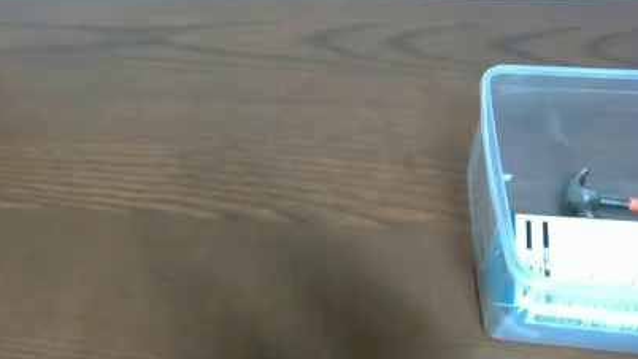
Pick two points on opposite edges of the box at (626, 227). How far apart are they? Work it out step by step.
Actual size ≈ 19.3 cm
Edges: (622, 349), (633, 70)
Apparent size = sqrt((633 - 622)^2 + (349 - 70)^2) = 279 px
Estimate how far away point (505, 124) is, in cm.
41.1
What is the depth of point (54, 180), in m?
0.456
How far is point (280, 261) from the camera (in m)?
0.395
